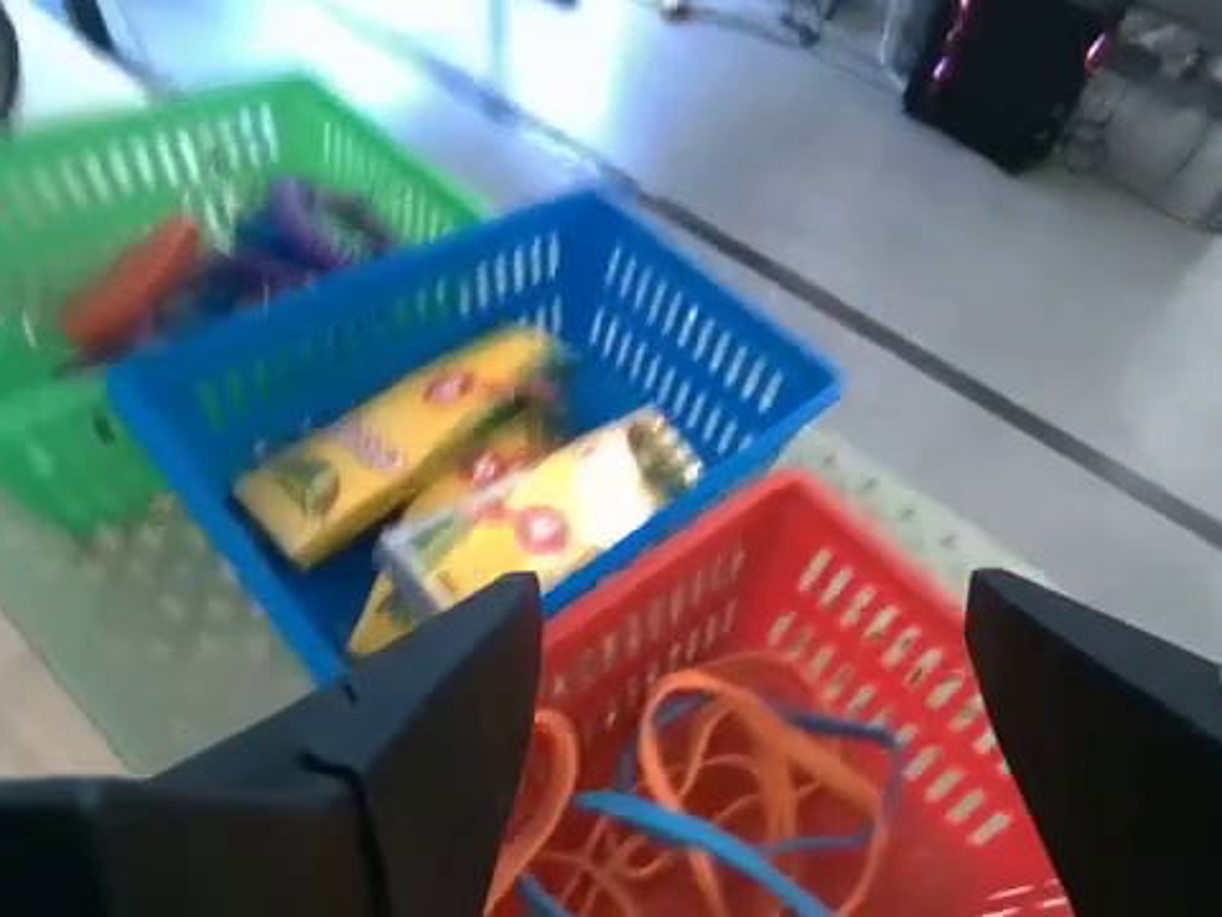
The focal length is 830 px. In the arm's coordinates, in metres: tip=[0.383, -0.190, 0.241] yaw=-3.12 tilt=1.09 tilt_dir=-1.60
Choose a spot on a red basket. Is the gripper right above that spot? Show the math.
Red basket: pixel (775, 576)
Going straight down, the gripper lands at: (701, 823)
Error right in the picture ~ 0.019 m
Error up in the picture ~ 0.061 m
Picture right, in the arm's axes = (cos(yaw), sin(yaw)) = (cos(-3.12), sin(-3.12)) = (-1.000, -0.022)
Picture up, in the arm's axes = (-sin(yaw), cos(yaw)) = (0.022, -1.000)
Move = error right * picture right + error up * picture up = 0.019 * (-1.000, -0.022) + 0.061 * (0.022, -1.000) = (-0.018, -0.061) m
Target = tip + move = (0.383, -0.190) + (-0.018, -0.061) = (0.365, -0.251) m
Length of the move = sqrt((-0.018)**2 + (-0.061)**2) = 0.064 m
Lined up (within 0.02 m)? 0.064 >= 0.02, so no
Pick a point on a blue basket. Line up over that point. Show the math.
Blue basket: pixel (566, 268)
Going straight down, the gripper lands at: (701, 823)
Error right in the picture ~ -0.046 m
Error up in the picture ~ 0.170 m
Picture right, in the arm's axes = (cos(yaw), sin(yaw)) = (cos(-3.12), sin(-3.12)) = (-1.000, -0.022)
Picture up, in the arm's axes = (-sin(yaw), cos(yaw)) = (0.022, -1.000)
Move = error right * picture right + error up * picture up = -0.046 * (-1.000, -0.022) + 0.170 * (0.022, -1.000) = (0.050, -0.169) m
Target = tip + move = (0.383, -0.190) + (0.050, -0.169) = (0.433, -0.359) m
Length of the move = sqrt(0.050**2 + (-0.169)**2) = 0.176 m
Lined up before moving (within 0.02 m)? 0.176 >= 0.02, so no
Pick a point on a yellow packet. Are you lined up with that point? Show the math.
Yellow packet: pixel (339, 475)
Going straight down, the gripper lands at: (701, 823)
Error right in the picture ~ -0.097 m
Error up in the picture ~ 0.082 m
Picture right, in the arm's axes = (cos(yaw), sin(yaw)) = (cos(-3.12), sin(-3.12)) = (-1.000, -0.022)
Picture up, in the arm's axes = (-sin(yaw), cos(yaw)) = (0.022, -1.000)
Move = error right * picture right + error up * picture up = -0.097 * (-1.000, -0.022) + 0.082 * (0.022, -1.000) = (0.099, -0.080) m
Target = tip + move = (0.383, -0.190) + (0.099, -0.080) = (0.482, -0.270) m
Length of the move = sqrt(0.099**2 + (-0.080)**2) = 0.127 m
Lined up (within 0.02 m)? 0.127 >= 0.02, so no
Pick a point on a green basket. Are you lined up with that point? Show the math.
Green basket: pixel (1, 215)
Going straight down, the gripper lands at: (701, 823)
Error right in the picture ~ -0.212 m
Error up in the picture ~ 0.155 m
Picture right, in the arm's axes = (cos(yaw), sin(yaw)) = (cos(-3.12), sin(-3.12)) = (-1.000, -0.022)
Picture up, in the arm's axes = (-sin(yaw), cos(yaw)) = (0.022, -1.000)
Move = error right * picture right + error up * picture up = -0.212 * (-1.000, -0.022) + 0.155 * (0.022, -1.000) = (0.215, -0.150) m
Target = tip + move = (0.383, -0.190) + (0.215, -0.150) = (0.598, -0.340) m
Length of the move = sqrt(0.215**2 + (-0.150)**2) = 0.262 m
Lined up (within 0.02 m)? 0.262 >= 0.02, so no
